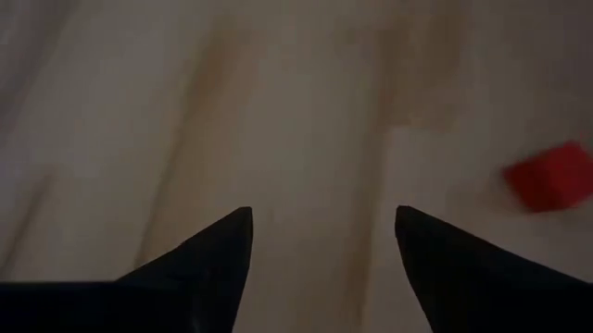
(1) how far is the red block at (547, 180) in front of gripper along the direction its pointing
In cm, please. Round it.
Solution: about 5 centimetres
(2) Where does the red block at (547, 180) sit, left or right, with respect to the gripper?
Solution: right
